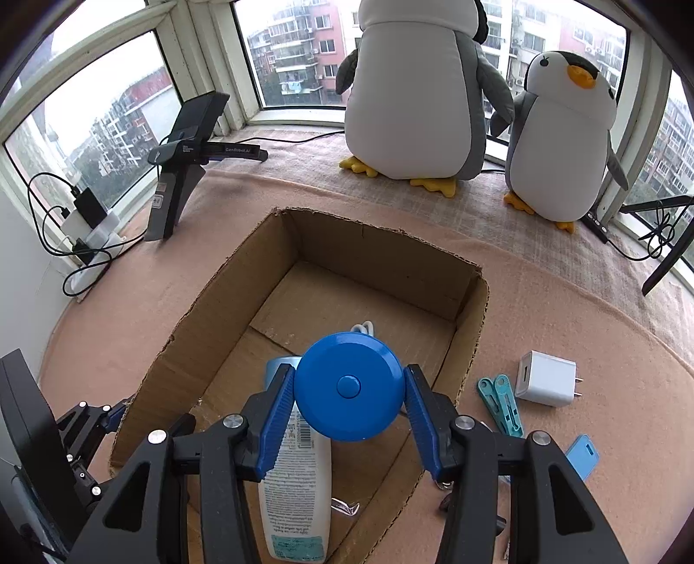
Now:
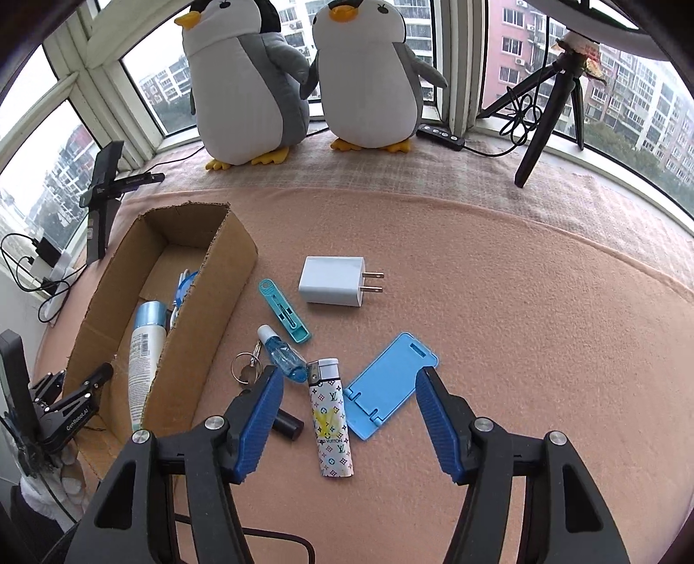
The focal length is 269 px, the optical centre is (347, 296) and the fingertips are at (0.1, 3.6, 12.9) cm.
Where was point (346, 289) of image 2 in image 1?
[564, 394]
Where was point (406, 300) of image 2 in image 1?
[585, 403]
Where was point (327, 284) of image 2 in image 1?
[551, 387]
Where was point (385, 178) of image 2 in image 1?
[562, 262]
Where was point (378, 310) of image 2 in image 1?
[568, 412]
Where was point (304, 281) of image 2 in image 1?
[532, 380]
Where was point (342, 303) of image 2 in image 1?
[552, 405]
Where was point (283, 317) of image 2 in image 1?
[508, 418]
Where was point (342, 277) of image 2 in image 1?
[560, 380]
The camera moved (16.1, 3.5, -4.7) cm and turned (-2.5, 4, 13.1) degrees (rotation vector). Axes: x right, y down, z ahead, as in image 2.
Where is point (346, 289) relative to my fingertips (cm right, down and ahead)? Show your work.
In image 1: (564, 394)
Lens distortion: too large to triangulate
Depth ≈ 19.7 cm
Right of the camera = (x − centre x) × depth ÷ focal length = (346 − 347) × 19.7 ÷ 269 = -0.1 cm
Down from the camera = (y − centre y) × depth ÷ focal length = (289 − 296) × 19.7 ÷ 269 = -0.5 cm
From the fingertips = (right, down, depth) − fingertips = (-0.1, -0.5, 19.7) − (0.1, 3.6, 12.9) = (-0.2, -4.1, 6.8) cm
If I closed now, would that point be between the fingertips? no
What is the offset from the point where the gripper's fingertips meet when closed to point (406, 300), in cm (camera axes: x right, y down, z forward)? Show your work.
In image 1: (585, 403)
Lens distortion: too large to triangulate
Depth ≈ 21.0 cm
Right of the camera = (x − centre x) × depth ÷ focal length = (406 − 347) × 21.0 ÷ 269 = 4.6 cm
Down from the camera = (y − centre y) × depth ÷ focal length = (300 − 296) × 21.0 ÷ 269 = 0.3 cm
From the fingertips = (right, down, depth) − fingertips = (4.6, 0.3, 21.0) − (0.1, 3.6, 12.9) = (4.5, -3.3, 8.1) cm
If I closed now, would that point be between the fingertips? no
